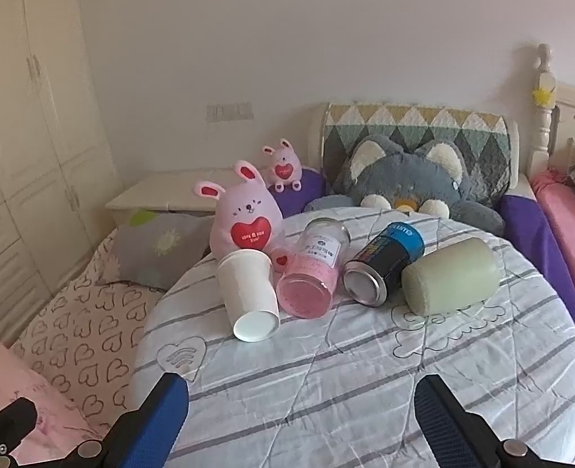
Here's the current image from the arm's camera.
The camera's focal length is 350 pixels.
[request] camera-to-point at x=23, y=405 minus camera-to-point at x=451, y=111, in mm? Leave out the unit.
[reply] -977
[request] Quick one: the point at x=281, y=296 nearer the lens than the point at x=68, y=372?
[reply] yep
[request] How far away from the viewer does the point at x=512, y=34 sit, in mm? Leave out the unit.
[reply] 901
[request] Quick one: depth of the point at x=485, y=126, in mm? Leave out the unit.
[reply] 1013
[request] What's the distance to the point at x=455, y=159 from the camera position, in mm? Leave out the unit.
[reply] 987
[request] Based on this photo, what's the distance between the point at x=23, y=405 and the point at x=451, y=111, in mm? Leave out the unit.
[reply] 1325
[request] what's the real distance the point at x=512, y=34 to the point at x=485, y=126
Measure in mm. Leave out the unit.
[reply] 405
